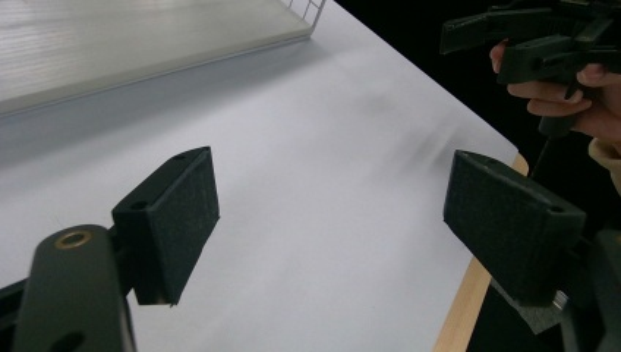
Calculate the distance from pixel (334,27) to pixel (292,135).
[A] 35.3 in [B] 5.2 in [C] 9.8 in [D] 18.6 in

C

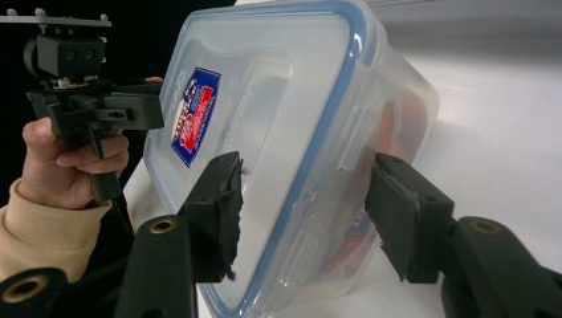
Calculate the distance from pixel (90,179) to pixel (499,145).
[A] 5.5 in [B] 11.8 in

B

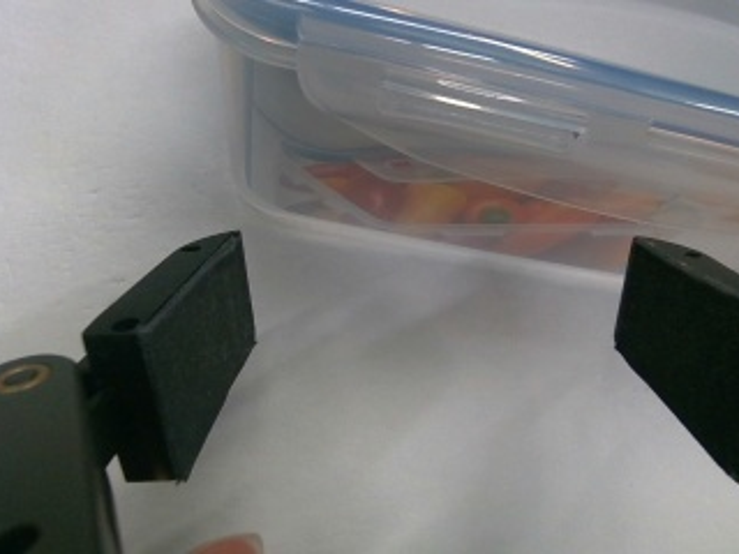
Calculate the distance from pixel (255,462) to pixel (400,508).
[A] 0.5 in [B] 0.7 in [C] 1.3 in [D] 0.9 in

C

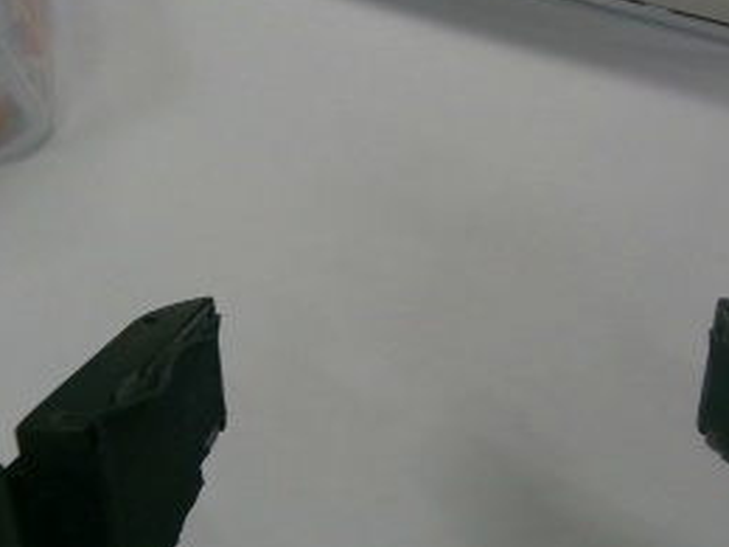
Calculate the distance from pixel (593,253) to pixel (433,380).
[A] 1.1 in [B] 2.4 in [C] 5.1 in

B

